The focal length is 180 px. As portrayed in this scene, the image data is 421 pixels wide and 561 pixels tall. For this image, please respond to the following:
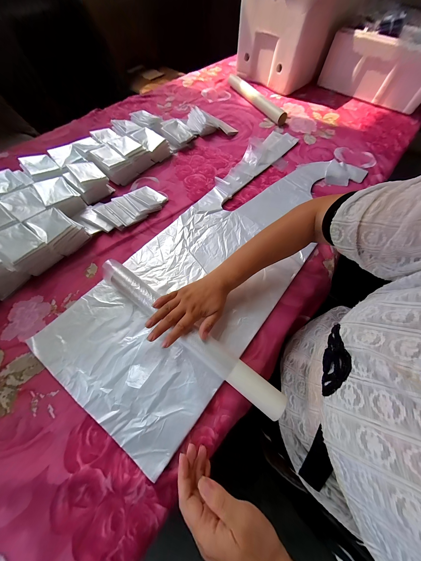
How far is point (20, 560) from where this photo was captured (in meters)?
0.222

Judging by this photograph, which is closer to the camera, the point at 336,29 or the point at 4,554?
the point at 4,554

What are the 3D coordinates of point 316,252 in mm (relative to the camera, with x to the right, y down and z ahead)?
(248, -65, 427)

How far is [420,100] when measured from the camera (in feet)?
2.418

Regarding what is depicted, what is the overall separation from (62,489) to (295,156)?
891 mm

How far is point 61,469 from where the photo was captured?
0.250 meters

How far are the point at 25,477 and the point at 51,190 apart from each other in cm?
51.6

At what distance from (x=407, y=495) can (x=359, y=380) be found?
0.277 ft

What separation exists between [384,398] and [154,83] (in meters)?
1.751

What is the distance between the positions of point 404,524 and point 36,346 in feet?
1.588

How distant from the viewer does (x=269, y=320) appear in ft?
1.205

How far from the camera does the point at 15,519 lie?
0.759 ft

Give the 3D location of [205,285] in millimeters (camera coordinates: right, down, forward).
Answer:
(-8, 9, 326)

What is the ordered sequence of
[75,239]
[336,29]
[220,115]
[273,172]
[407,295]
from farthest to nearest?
[336,29]
[220,115]
[273,172]
[75,239]
[407,295]

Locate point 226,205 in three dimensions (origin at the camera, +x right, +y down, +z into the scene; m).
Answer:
(0.044, -0.202, 0.492)

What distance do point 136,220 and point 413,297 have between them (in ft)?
1.635

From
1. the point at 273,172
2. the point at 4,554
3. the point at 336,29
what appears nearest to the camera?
the point at 4,554

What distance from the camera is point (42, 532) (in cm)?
23.1

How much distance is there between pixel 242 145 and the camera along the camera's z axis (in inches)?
24.01

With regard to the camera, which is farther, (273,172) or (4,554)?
(273,172)

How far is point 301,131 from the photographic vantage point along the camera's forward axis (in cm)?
64.4

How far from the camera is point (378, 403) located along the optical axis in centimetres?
18.3

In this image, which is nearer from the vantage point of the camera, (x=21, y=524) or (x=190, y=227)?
(x=21, y=524)
